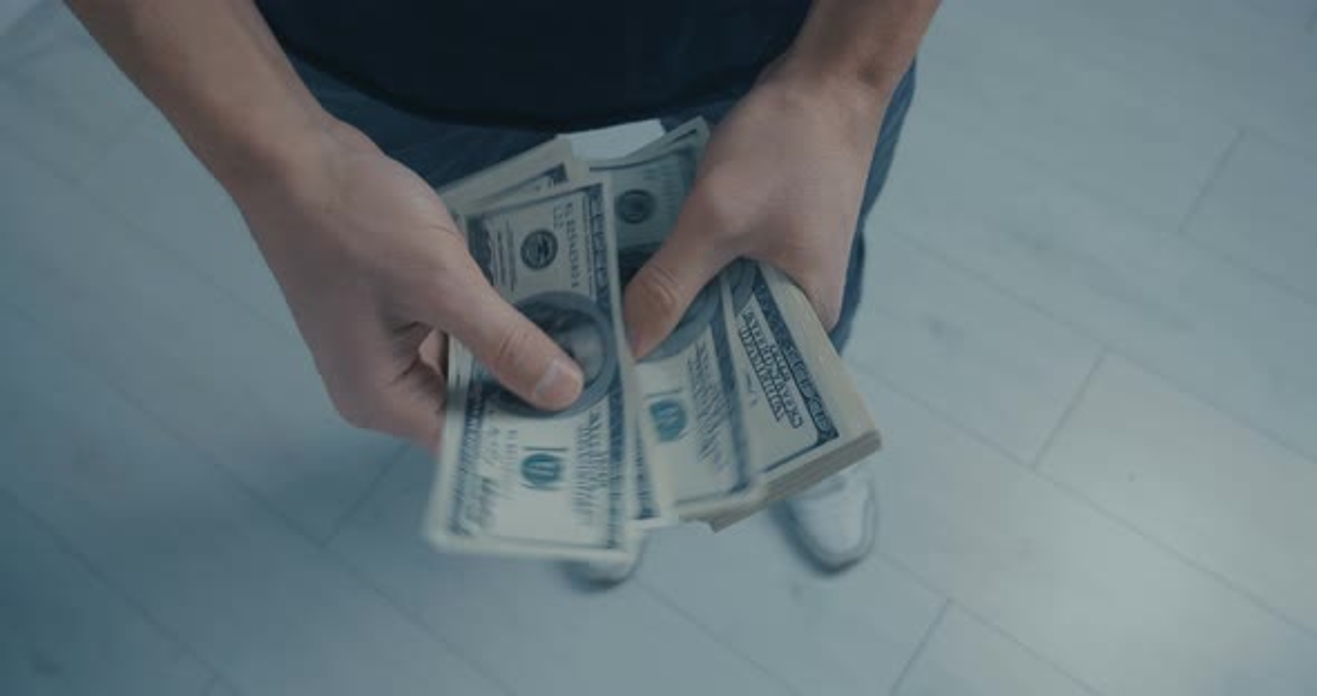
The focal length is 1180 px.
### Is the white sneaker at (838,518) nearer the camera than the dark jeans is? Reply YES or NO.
NO

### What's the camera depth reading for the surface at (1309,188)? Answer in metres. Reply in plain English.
Estimated at 1.42 m.

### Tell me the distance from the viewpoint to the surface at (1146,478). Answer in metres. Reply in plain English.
The surface at (1146,478) sits about 1.26 m away.

